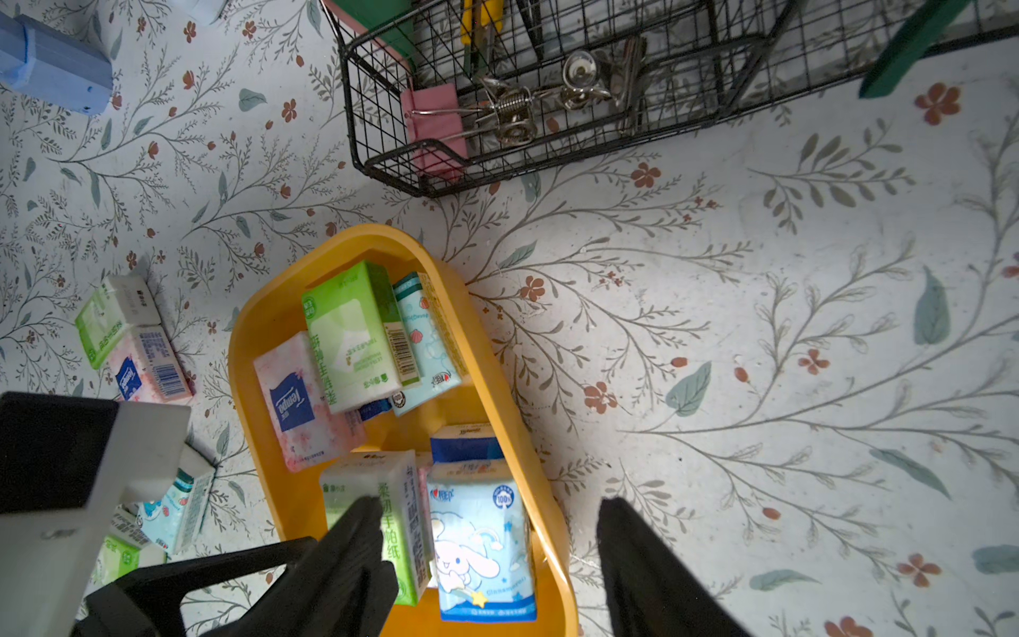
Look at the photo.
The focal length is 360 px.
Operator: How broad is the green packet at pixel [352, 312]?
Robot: Around 0.057 meters.
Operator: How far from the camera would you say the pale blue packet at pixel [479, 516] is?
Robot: Around 0.187 meters.
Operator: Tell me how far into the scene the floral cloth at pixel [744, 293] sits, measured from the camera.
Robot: Around 0.201 meters.
